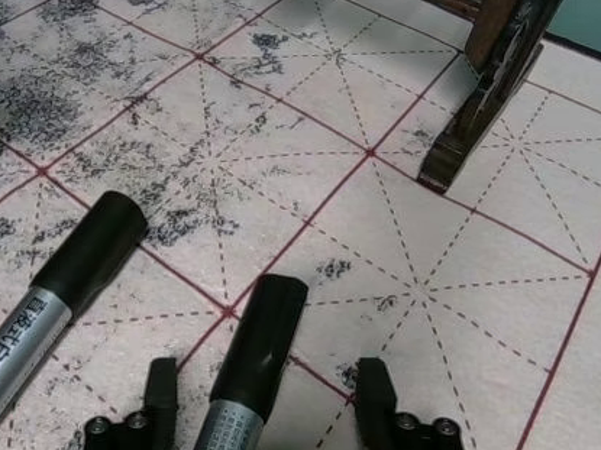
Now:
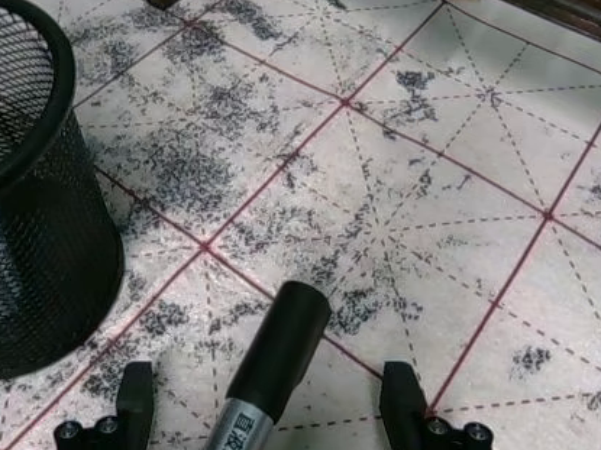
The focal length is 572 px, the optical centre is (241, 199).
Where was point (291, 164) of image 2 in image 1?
[138, 105]
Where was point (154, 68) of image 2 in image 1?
[26, 25]
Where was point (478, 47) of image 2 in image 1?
[333, 17]
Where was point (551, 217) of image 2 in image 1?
[372, 154]
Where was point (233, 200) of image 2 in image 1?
[77, 133]
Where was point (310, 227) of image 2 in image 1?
[146, 158]
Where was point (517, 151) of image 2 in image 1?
[352, 100]
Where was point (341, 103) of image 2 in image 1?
[194, 57]
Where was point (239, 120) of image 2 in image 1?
[97, 69]
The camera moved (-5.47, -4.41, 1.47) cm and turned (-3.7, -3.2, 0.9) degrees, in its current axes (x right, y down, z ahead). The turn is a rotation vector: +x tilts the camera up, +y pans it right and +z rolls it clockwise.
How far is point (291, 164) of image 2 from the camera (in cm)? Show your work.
Match in image 1: (138, 105)
Lens distortion: small
Without the rotation = (138, 105) rotated by (3.7, 3.2, -0.9) degrees = (168, 69)
Disparity in x = 168 - 291 = -123 px
Pixels from centre = 168 - 241 = -73 px
Depth = (focal length × move right - pixels from centre × move ahead) / disparity = (572 × (-5.47) - (-73) × 1.47) / (-123) = (-3128.84 - (-107.31)) / (-123) = -3021.53 / (-123) = 24.6 cm
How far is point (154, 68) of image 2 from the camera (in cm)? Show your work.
Match in image 1: (26, 25)
Lens distortion: small
Without the rotation = (26, 25) rotated by (3.7, 3.2, -0.9) degrees = (55, -9)
Disparity in x = 55 - 154 = -99 px
Pixels from centre = 55 - 241 = -186 px
Depth = (focal length × move right - pixels from centre × move ahead) / disparity = (572 × (-5.47) - (-186) × 1.47) / (-99) = (-3128.84 - (-273.42)) / (-99) = -2855.42 / (-99) = 28.8 cm
